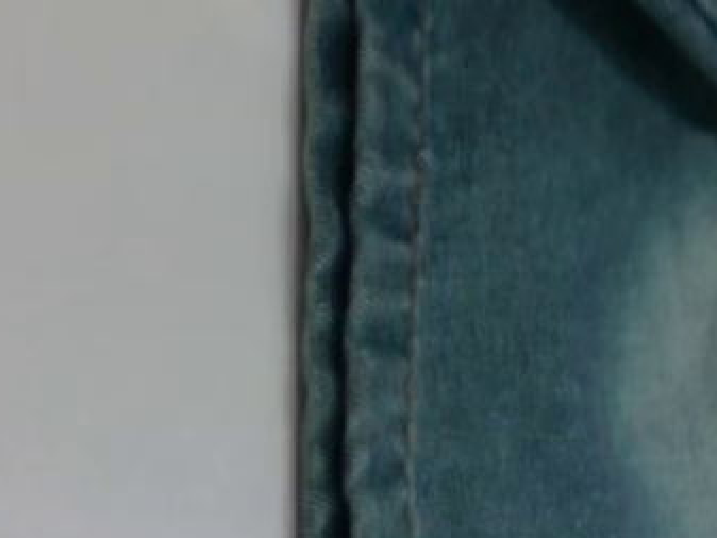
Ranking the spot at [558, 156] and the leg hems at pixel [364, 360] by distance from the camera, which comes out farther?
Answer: The spot at [558, 156].
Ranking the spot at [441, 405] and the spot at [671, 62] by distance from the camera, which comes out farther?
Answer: The spot at [671, 62].
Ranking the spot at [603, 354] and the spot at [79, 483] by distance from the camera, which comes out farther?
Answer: The spot at [603, 354].
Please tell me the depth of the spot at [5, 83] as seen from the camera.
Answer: 15.5 centimeters.
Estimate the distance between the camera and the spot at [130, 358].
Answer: 16.8 centimeters.
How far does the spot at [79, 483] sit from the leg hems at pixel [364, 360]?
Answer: 5.4 centimeters.
